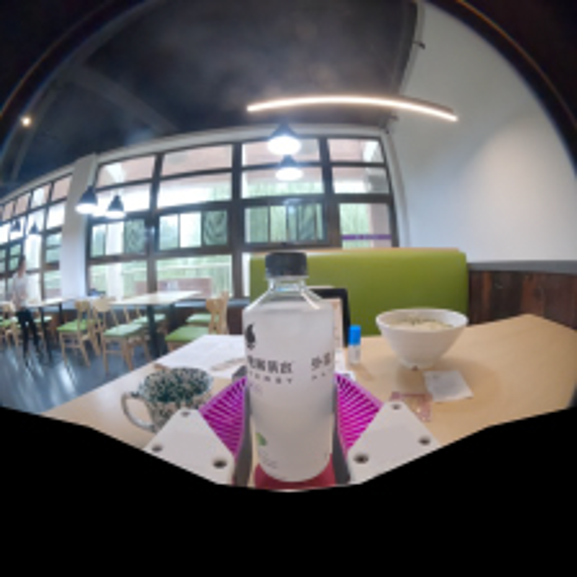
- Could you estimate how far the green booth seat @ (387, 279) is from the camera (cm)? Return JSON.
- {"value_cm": 122}
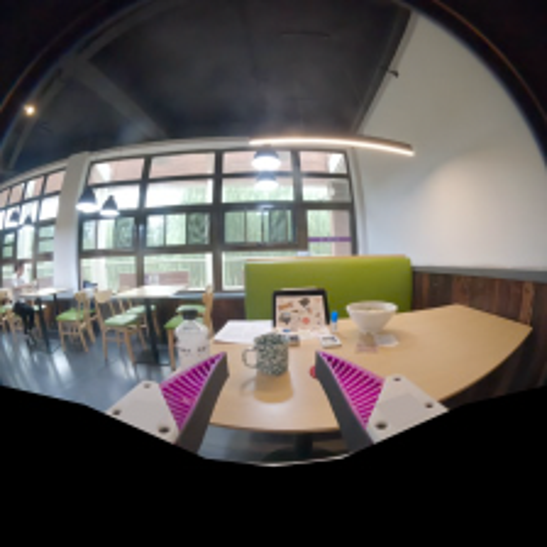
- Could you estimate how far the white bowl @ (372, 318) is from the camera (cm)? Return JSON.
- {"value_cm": 68}
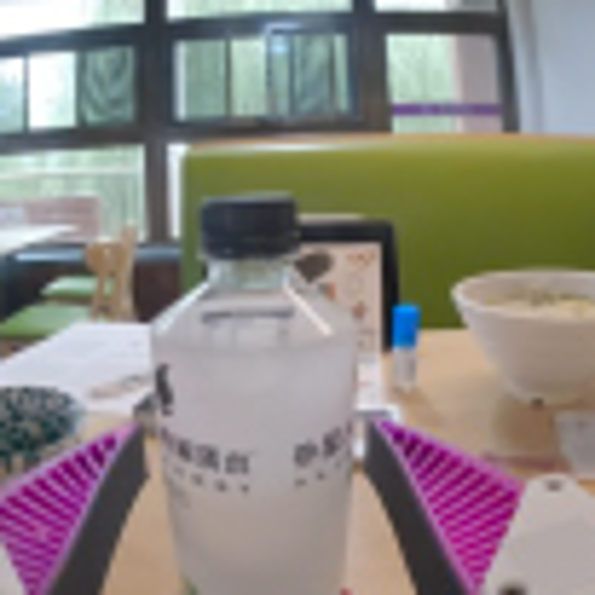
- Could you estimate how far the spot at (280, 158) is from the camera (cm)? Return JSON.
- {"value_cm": 126}
